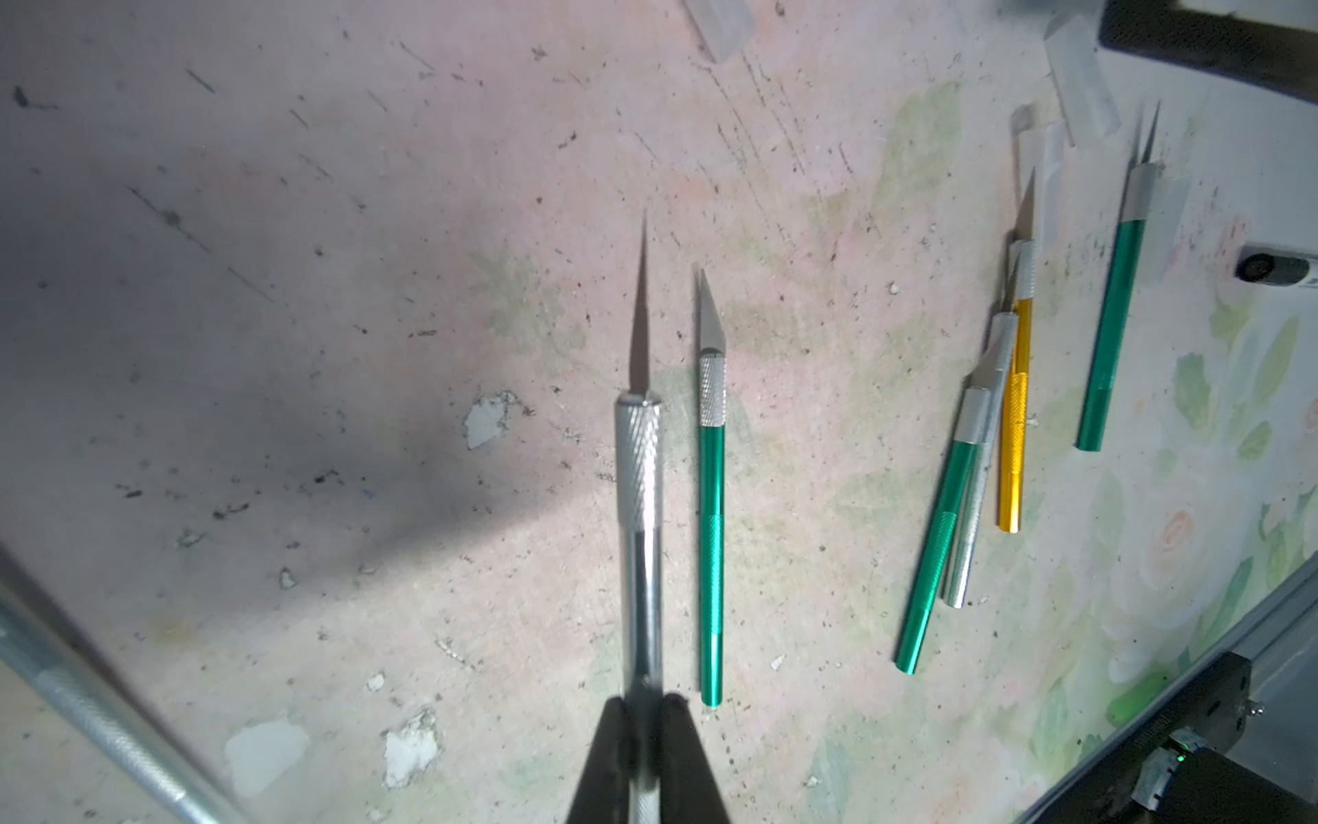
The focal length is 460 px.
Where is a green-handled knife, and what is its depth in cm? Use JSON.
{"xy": [711, 330], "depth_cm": 13.8}
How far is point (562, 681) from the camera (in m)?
0.145
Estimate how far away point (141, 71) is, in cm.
8.9
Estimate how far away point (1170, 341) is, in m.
0.224
